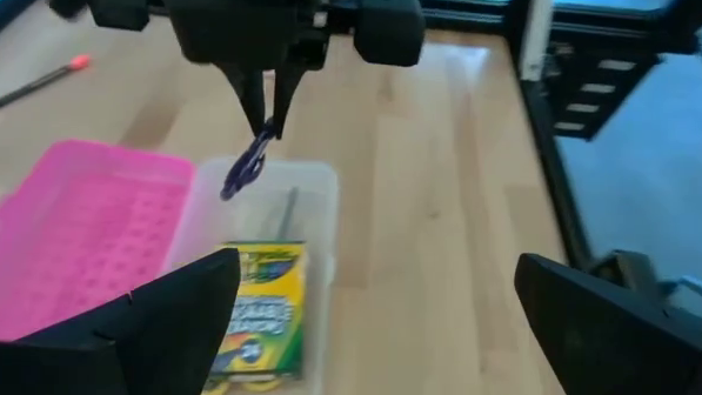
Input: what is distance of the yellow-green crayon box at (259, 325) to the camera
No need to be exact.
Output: approximately 11 inches
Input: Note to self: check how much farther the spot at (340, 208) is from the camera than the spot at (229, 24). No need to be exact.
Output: approximately 9 inches
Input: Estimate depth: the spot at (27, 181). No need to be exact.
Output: approximately 13 inches
